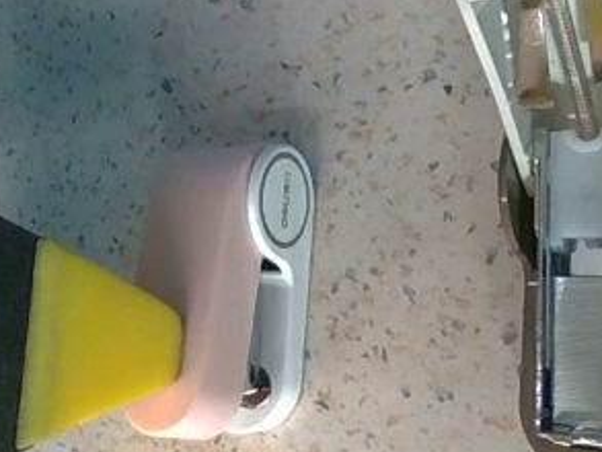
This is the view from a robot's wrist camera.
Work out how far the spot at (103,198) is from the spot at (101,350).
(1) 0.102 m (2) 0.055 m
(1)

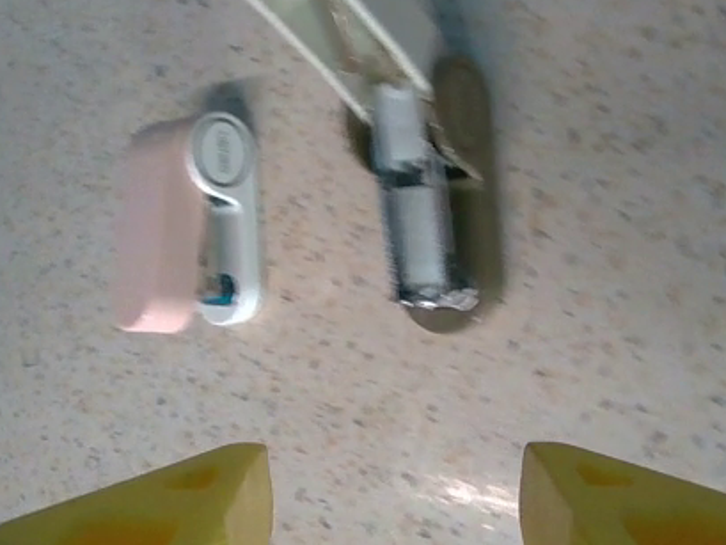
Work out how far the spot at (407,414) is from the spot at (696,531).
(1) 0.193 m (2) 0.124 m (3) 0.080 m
(2)

